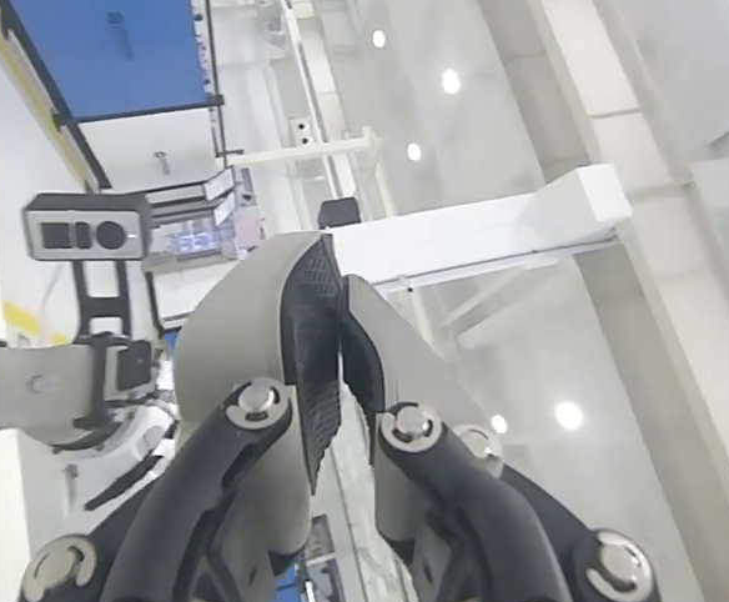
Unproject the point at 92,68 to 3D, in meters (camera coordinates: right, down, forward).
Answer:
(-1.430, -1.225, 2.834)

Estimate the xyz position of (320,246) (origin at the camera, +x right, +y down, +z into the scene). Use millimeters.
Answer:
(-10, -12, 122)

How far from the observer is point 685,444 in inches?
129.98

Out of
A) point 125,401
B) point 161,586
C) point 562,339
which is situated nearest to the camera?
point 161,586

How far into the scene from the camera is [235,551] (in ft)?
0.28

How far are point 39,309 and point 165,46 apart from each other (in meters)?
1.47

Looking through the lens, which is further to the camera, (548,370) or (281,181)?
(281,181)

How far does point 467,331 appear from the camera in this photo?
517.5 centimetres

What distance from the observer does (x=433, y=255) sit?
11.326 feet

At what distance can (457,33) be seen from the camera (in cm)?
434.5

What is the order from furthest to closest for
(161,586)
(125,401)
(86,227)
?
(86,227) > (125,401) > (161,586)

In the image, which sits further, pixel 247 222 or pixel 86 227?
pixel 247 222

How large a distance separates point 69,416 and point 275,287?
0.780 ft

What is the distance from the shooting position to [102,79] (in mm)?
2921

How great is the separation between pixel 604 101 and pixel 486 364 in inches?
92.83

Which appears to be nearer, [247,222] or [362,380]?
[362,380]

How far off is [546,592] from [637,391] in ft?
12.97

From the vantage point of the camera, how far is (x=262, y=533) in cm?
9.4

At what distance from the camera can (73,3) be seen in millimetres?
2479

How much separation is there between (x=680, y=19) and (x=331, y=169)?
3.02 metres

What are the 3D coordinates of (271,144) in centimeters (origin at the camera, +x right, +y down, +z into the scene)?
(-84.0, -141.1, 496.9)

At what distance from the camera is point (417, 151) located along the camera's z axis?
509.1cm

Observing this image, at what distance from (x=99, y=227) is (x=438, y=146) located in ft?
15.89
